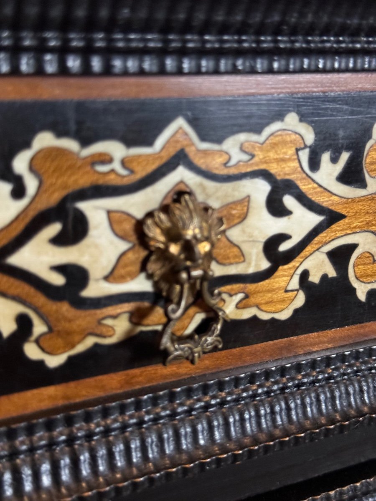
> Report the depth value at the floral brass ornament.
0.287 m
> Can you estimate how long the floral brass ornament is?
0.062 m
